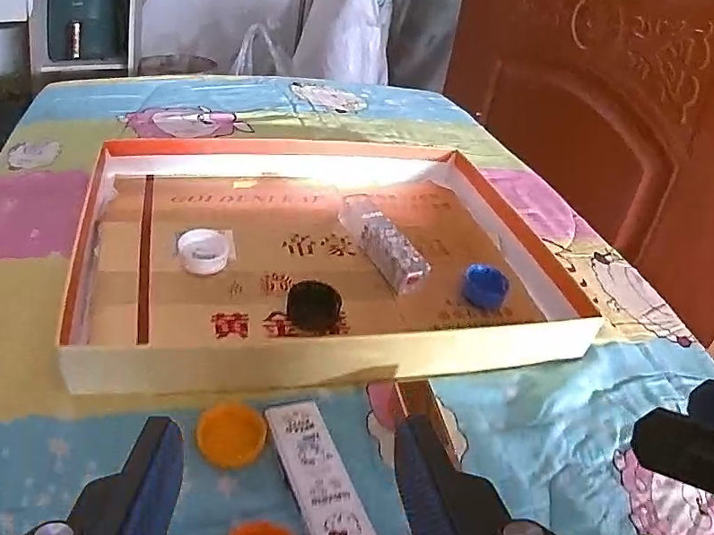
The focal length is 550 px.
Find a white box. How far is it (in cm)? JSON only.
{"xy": [319, 494], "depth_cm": 21.3}
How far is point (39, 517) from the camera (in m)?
0.19
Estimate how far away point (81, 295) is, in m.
0.28
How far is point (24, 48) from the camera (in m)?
1.48
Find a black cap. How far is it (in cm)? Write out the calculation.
Position in the image: (314, 305)
Opposite edges: (286, 307), (341, 307)
Apparent size = 341 - 286 = 55 px
Physical size ~ 3.0 cm
Depth = focal length * physical size / apparent size = 550 * 3.0 / 55 = 30.0 cm
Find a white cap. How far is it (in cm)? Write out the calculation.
Position in the image: (203, 251)
Opposite edges: (176, 252), (233, 252)
Apparent size = 233 - 176 = 57 px
Physical size ~ 3.4 cm
Depth = focal length * physical size / apparent size = 550 * 3.4 / 57 = 32.8 cm
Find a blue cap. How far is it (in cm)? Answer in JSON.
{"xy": [484, 285], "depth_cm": 34.2}
